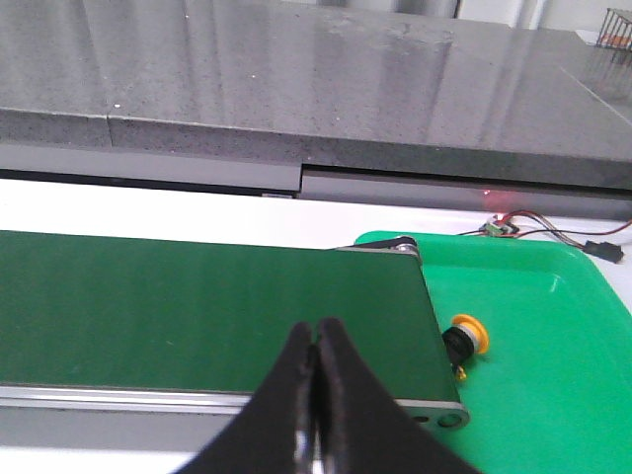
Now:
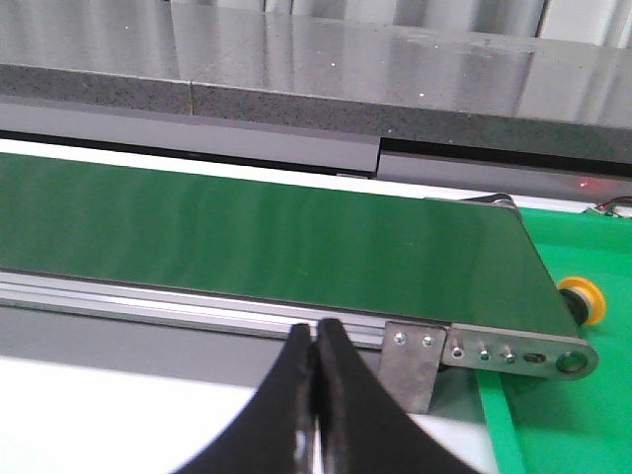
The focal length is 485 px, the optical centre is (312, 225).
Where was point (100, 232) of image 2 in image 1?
[28, 325]
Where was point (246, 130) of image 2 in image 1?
[169, 157]
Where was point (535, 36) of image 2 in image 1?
[454, 14]
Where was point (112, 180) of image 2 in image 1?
[34, 252]
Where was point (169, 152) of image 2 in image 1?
[90, 179]
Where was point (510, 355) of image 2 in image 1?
hidden
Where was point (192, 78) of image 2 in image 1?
[108, 110]
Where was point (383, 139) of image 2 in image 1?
[304, 165]
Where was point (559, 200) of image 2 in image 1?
[464, 211]
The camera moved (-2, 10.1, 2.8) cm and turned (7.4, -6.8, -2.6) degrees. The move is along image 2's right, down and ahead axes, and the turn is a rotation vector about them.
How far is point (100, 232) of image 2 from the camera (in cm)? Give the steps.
In image 1: (28, 325)
Lens distortion: small
Corrected for the turn = (28, 325) rotated by (-7.4, 6.8, 2.6) degrees = (87, 373)
Shift in y = 373 - 232 = 141 px
Pixels from centre = 373 - 225 = 148 px
Depth = (focal length * move down - pixels from centre * move ahead) / shift = (485 * 10.1 - 148 * 2.8) / 141 = (4898.5 - 414.4) / 141 = 4484.1 / 141 = 31.8 cm
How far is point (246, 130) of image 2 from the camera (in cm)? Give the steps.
In image 1: (169, 157)
Lens distortion: small
Corrected for the turn = (169, 157) rotated by (-7.4, 6.8, 2.6) degrees = (233, 216)
Shift in y = 216 - 130 = 86 px
Pixels from centre = 216 - 225 = -9 px
Depth = (focal length * move down - pixels from centre * move ahead) / shift = (485 * 10.1 - (-9) * 2.8) / 86 = (4898.5 - (-25.2)) / 86 = 4923.7 / 86 = 57.3 cm
